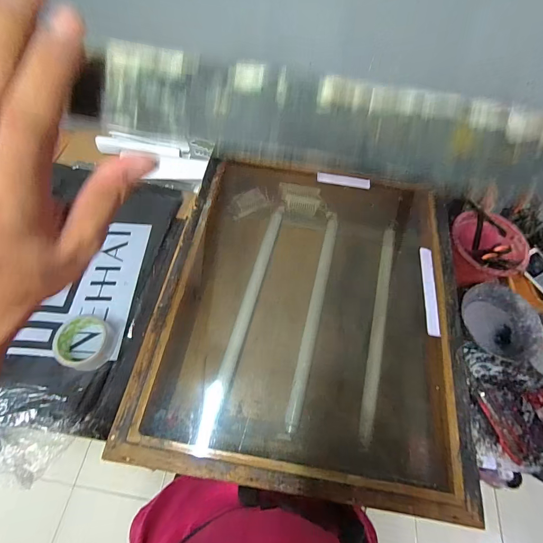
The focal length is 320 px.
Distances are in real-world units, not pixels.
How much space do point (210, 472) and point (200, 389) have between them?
0.598ft

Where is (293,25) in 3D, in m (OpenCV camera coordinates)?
(0.043, -0.478, 0.590)

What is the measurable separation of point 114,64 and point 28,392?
24.28 inches

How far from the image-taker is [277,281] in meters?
0.713

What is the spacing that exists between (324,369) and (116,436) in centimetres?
36.2

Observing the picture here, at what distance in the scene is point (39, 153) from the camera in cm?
13.5

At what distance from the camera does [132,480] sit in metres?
1.249

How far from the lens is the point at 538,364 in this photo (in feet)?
2.216

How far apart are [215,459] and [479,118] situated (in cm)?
48.3

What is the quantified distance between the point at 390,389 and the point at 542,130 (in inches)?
23.29

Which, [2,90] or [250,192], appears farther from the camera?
[250,192]

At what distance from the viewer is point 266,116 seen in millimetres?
148

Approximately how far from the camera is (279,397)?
60.6 cm

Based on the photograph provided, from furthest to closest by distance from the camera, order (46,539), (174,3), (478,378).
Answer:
(46,539)
(478,378)
(174,3)

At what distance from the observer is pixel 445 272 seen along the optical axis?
593 millimetres

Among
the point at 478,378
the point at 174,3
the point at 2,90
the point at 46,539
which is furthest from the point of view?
the point at 46,539

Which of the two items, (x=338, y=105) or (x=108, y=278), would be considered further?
(x=108, y=278)

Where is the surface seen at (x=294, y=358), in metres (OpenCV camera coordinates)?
(0.045, 0.166, 0.642)

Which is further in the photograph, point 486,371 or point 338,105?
point 486,371

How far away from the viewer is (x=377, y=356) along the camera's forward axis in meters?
0.605

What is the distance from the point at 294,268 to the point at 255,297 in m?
0.126

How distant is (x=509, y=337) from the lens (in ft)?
2.288

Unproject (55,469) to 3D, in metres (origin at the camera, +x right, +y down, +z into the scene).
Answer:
(-0.769, 0.698, 1.219)
